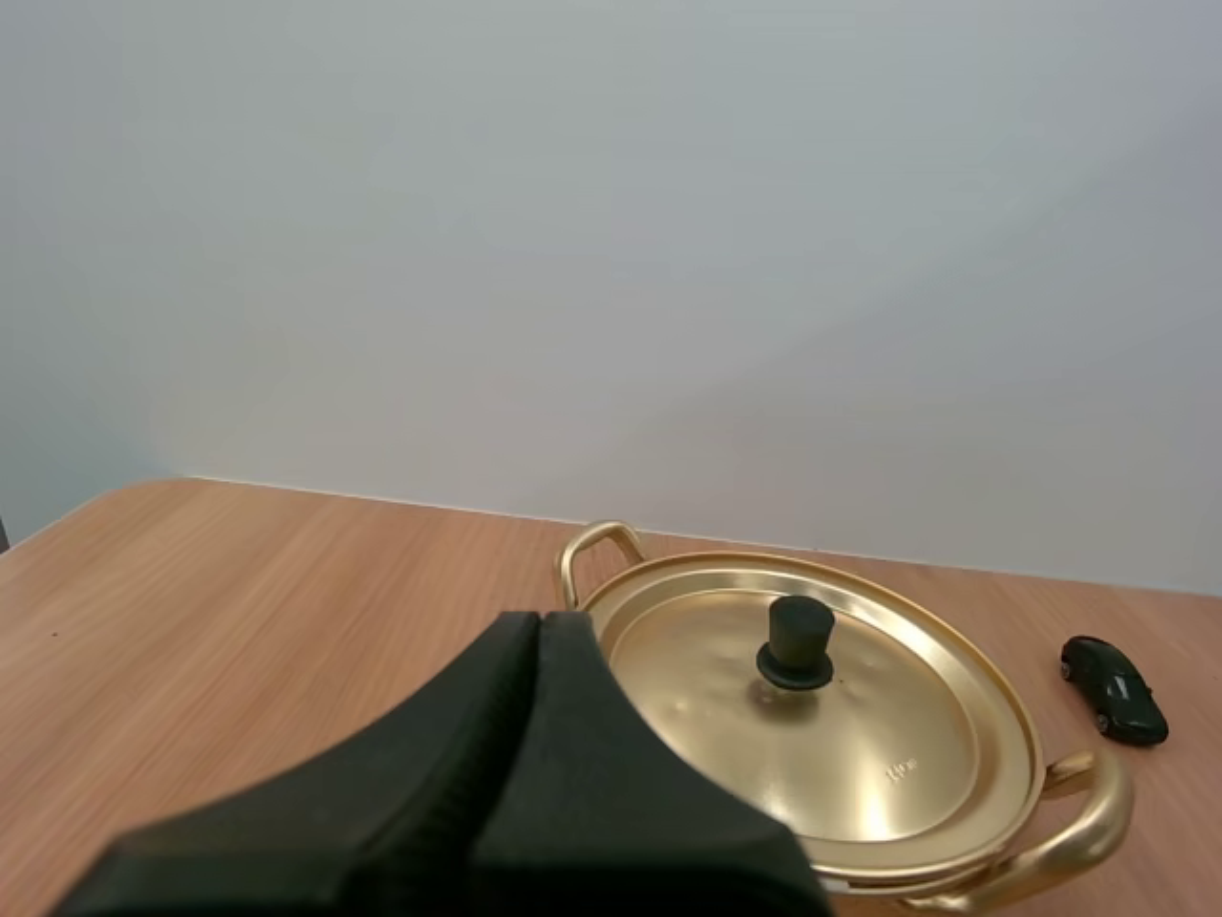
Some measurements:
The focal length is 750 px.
[request] Estimate the physical length of the car from the picture. In centimeters, please. Number only.
[reply] 6.4
[request] For this image, determine the depth of the lid. In centimeters, please. Number only.
[reply] 25.7
[request] How far away does the car sit from the point where this was shot (centimeters)? Number only.
[reply] 37.5
